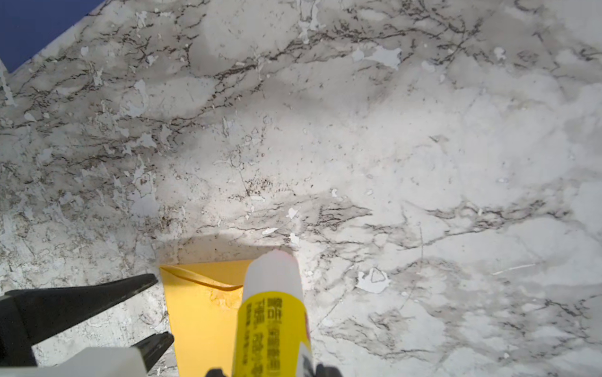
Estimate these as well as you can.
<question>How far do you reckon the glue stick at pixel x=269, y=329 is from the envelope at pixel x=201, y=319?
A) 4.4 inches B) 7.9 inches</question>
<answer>B</answer>
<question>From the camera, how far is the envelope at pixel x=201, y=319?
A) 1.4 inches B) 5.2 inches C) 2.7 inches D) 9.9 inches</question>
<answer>D</answer>
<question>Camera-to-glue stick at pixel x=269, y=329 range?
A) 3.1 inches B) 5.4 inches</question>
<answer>A</answer>
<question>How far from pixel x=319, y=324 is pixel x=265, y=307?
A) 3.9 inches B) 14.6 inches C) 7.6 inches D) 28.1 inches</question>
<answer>C</answer>
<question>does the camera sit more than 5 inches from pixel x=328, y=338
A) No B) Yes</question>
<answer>B</answer>
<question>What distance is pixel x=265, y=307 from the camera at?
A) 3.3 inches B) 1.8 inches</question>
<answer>A</answer>
